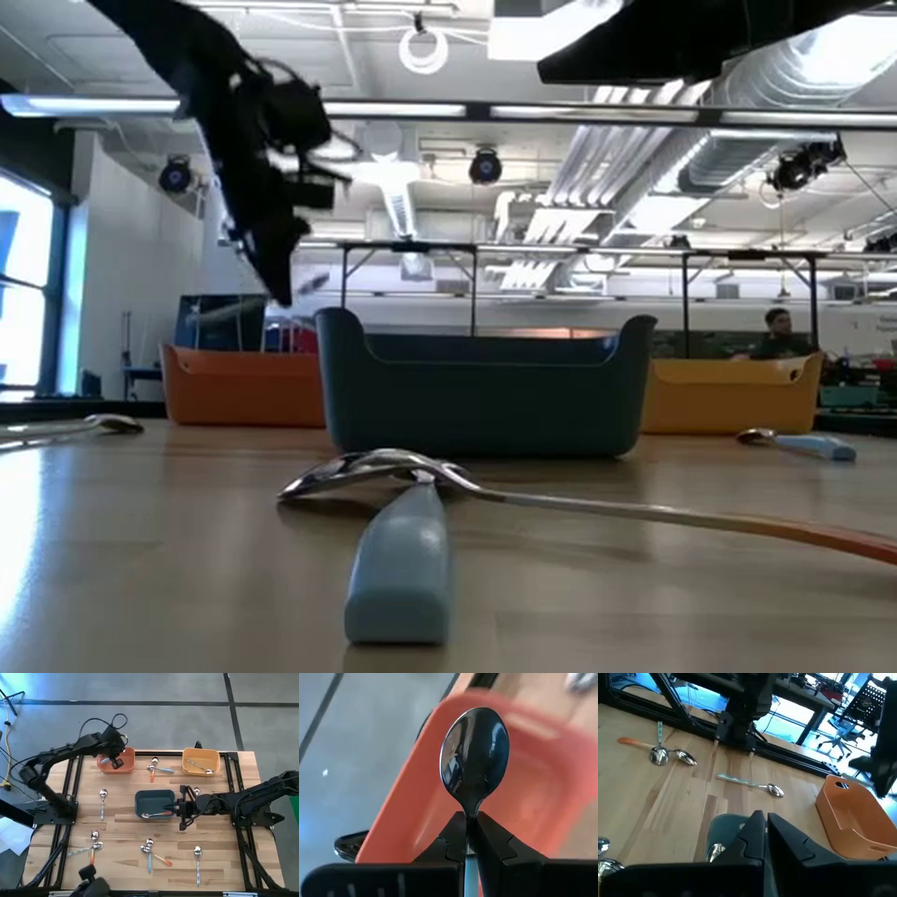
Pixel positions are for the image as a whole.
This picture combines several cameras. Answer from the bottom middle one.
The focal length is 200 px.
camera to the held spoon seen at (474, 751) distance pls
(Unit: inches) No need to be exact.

4

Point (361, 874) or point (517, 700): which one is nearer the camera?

point (361, 874)

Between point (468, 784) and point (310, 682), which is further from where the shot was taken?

point (310, 682)

